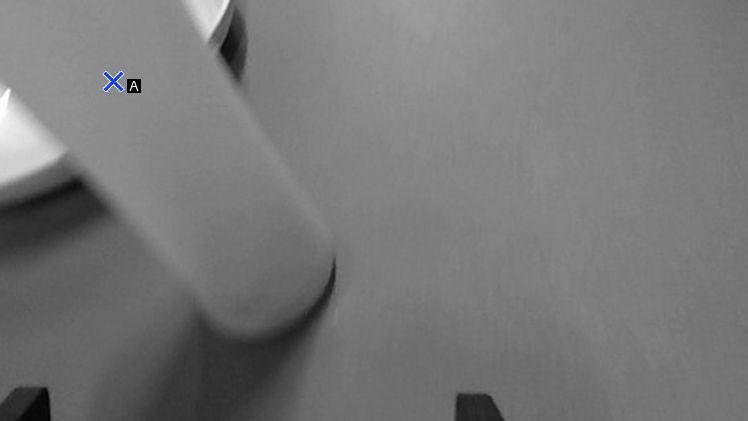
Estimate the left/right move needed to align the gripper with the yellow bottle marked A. 29 millimetres to the left
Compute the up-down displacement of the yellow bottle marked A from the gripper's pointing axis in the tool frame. 77 millimetres up
